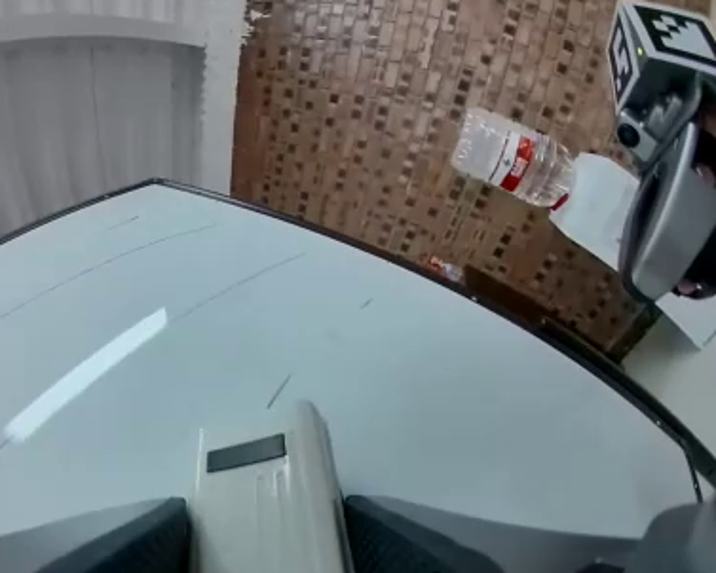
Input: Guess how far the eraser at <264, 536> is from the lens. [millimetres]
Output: 64 mm
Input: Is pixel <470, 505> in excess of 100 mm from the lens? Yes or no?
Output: Yes
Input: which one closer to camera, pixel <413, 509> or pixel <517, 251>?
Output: Pixel <413, 509>
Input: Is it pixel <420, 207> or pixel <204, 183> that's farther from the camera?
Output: Pixel <204, 183>
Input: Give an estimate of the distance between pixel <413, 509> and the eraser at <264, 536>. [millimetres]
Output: 47 mm
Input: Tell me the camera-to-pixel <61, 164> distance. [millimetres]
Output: 996 mm
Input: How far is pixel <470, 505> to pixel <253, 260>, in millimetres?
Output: 280 mm
